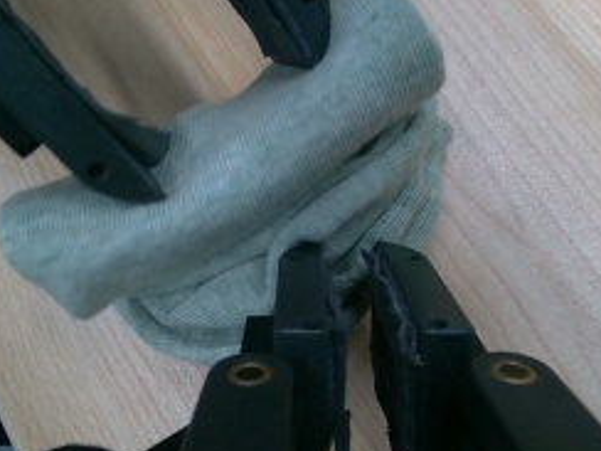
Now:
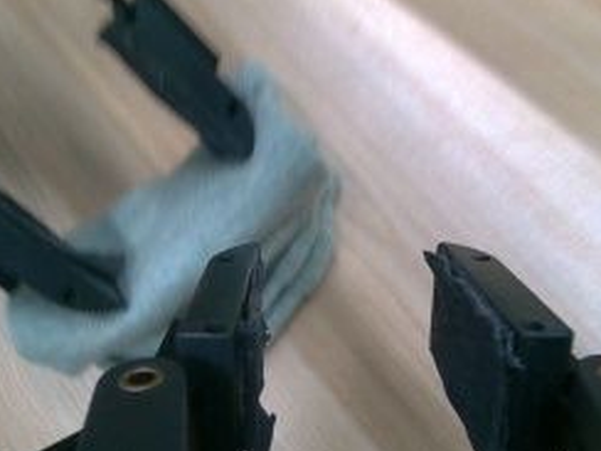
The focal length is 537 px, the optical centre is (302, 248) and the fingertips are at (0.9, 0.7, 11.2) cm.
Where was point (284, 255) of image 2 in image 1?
[383, 214]
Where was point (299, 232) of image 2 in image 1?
[401, 190]
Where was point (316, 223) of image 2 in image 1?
[421, 183]
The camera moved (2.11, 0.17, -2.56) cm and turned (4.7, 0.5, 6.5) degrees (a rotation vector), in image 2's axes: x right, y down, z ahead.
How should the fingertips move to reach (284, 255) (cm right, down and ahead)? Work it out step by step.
Same point in image 1: (383, 214)
Lens distortion: small
Without the rotation = (383, 214) rotated by (-4.7, -0.5, -6.5) degrees = (376, 249)
Shift in x = 376 - 284 = 92 px
Pixels from centre = 376 - 302 = 74 px
Depth = (focal length · move right - pixels from centre · move ahead) / shift = (537 · 2.11 - 74 · (-2.56)) / 92 = (1133.07 - (-189.44)) / 92 = 1322.51 / 92 = 14.4 cm
Right of the camera = (x - centre x) · depth / focal length = (284 - 302) · 14.4 / 537 = -0.5 cm
Down from the camera = (y - centre y) · depth / focal length = (255 - 248) · 14.4 / 537 = 0.2 cm
From the fingertips = (right, down, depth) - fingertips = (-0.5, 0.2, 14.4) - (0.9, 0.7, 11.2) = (-1.4, -0.5, 3.2) cm
Between the fingers? no
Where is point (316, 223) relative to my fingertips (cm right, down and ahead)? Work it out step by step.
Same point in image 1: (421, 183)
Lens distortion: small
Without the rotation = (421, 183) rotated by (-4.7, -0.5, -6.5) degrees = (410, 215)
Shift in x = 410 - 316 = 94 px
Pixels from centre = 410 - 302 = 108 px
Depth = (focal length · move right - pixels from centre · move ahead) / shift = (537 · 2.11 - 108 · (-2.56)) / 94 = (1133.07 - (-276.48)) / 94 = 1409.55 / 94 = 15.0 cm
Right of the camera = (x - centre x) · depth / focal length = (316 - 302) · 15.0 / 537 = 0.4 cm
Down from the camera = (y - centre y) · depth / focal length = (223 - 248) · 15.0 / 537 = -0.7 cm
From the fingertips = (right, down, depth) - fingertips = (0.4, -0.7, 15.0) - (0.9, 0.7, 11.2) = (-0.5, -1.4, 3.8) cm
Between the fingers? no
